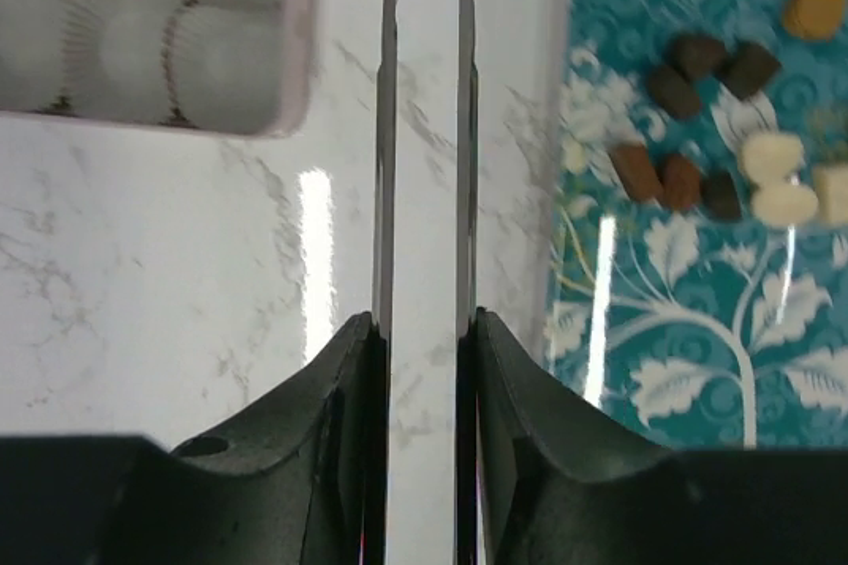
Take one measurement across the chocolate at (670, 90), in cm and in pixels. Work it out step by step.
Real size: about 3.4 cm
Opposite edges: (651, 71), (695, 115)
Size in the image = sqrt((695 - 651)^2 + (115 - 71)^2) = 62 px
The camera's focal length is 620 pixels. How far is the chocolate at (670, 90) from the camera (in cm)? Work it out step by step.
Depth = focal length * real size / size in the image = 620 * 3.4 / 62 = 34.0 cm
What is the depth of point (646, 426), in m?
0.403
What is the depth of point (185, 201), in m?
0.373
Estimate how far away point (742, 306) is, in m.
0.387
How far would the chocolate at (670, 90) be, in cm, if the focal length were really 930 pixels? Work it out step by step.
Depth = focal length * real size / size in the image = 930 * 3.4 / 62 = 51.0 cm
